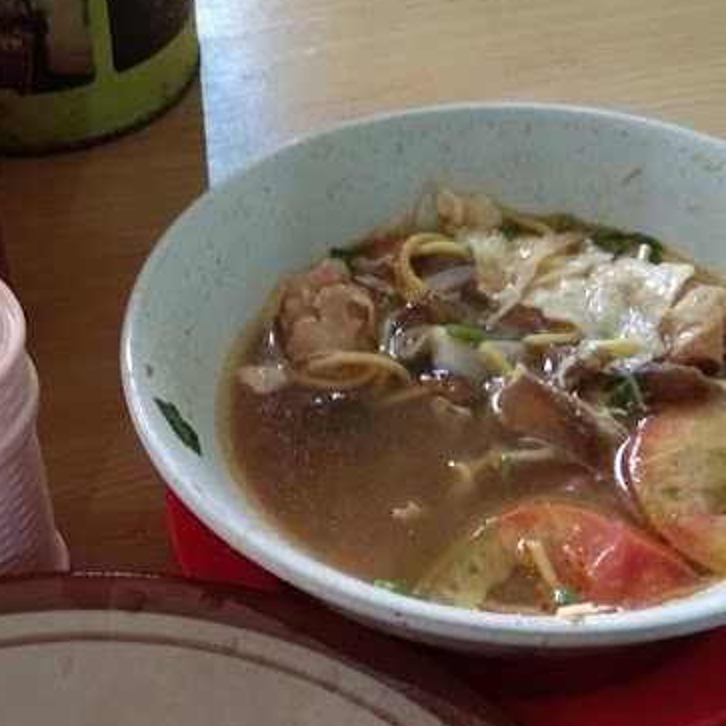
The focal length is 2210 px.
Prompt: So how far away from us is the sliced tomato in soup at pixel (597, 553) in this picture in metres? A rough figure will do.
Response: 0.51m.

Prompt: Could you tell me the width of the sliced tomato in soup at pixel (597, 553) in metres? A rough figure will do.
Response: About 0.04m, judging by the image.

